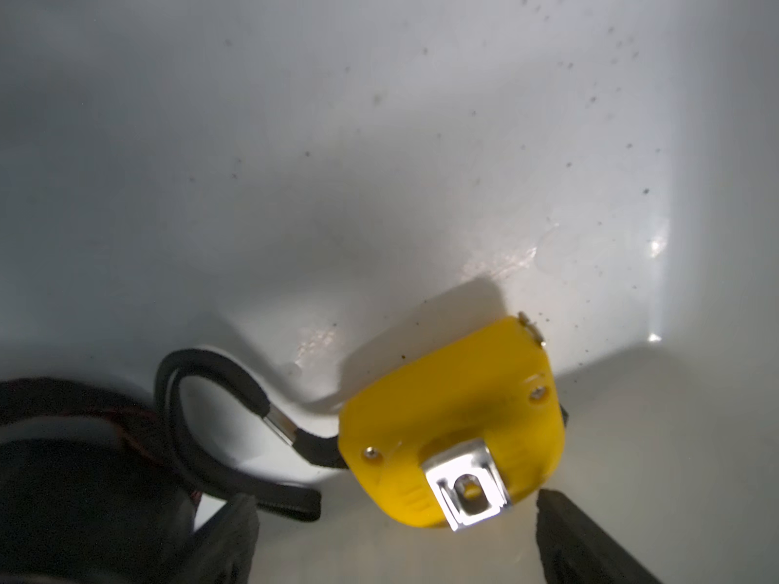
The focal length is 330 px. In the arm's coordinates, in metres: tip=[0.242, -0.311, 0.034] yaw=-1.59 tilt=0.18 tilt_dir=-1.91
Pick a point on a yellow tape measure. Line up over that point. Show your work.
Yellow tape measure: pixel (454, 419)
Spot straight below the gripper: (394, 498)
Gap right in the image ~ 0.014 m
Gap up in the image ~ 0.029 m
Image right, in the arm's axes = (cos(yaw), sin(yaw)) = (cos(-1.59), sin(-1.59)) = (-0.019, -1.000)
Image up, in the arm's axes = (-sin(yaw), cos(yaw)) = (1.000, -0.019)
Move = gap right * image right + gap up * image up = 0.014 * (-0.019, -1.000) + 0.029 * (1.000, -0.019) = (0.029, -0.015) m
Goal = tip + move = (0.242, -0.311) + (0.029, -0.015) = (0.271, -0.326) m
Length of the move = sqrt(0.029**2 + (-0.015)**2) = 0.033 m
Already lined up (within 0.02 m)? 0.033 >= 0.02, so no
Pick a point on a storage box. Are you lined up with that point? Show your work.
Storage box: pixel (444, 126)
Spot straight below the gripper: (394, 498)
Gap right in the image ~ 0.012 m
Gap up in the image ~ 0.088 m
Image right, in the arm's axes = (cos(yaw), sin(yaw)) = (cos(-1.59), sin(-1.59)) = (-0.019, -1.000)
Image up, in the arm's axes = (-sin(yaw), cos(yaw)) = (1.000, -0.019)
Move = gap right * image right + gap up * image up = 0.012 * (-0.019, -1.000) + 0.088 * (1.000, -0.019) = (0.088, -0.014) m
Goal = tip + move = (0.242, -0.311) + (0.088, -0.014) = (0.330, -0.325) m
Length of the move = sqrt(0.088**2 + (-0.014)**2) = 0.089 m
Lined up (within 0.02 m)? 0.089 >= 0.02, so no
